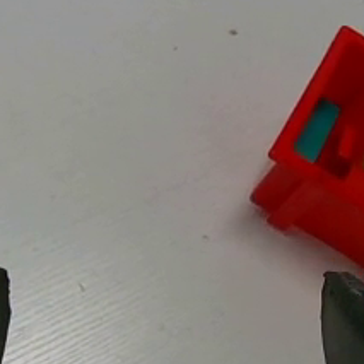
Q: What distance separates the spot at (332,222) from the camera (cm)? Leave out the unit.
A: 44.3
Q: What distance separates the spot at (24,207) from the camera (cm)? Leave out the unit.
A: 42.0
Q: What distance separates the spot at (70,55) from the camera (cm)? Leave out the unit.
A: 48.8
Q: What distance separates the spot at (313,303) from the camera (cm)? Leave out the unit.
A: 44.3
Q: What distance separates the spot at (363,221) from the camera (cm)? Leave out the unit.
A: 42.3
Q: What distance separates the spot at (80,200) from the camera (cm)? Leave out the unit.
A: 43.4
